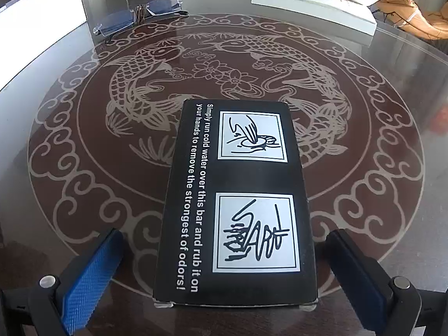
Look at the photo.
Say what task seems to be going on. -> Picking up or placing a small box
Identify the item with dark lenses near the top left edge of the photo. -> A pair of glasses
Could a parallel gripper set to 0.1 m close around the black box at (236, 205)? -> yep
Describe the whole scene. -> A black box with white printed text and two white panels of line drawings lies on a glossy table decorated with a brown circular design of fish and scrollwork. Two gripper fingers with blue parts reach in from the bottom corners on either side of the box. A pair of glasses, a white object and some orange items are partly visible along the far edge.
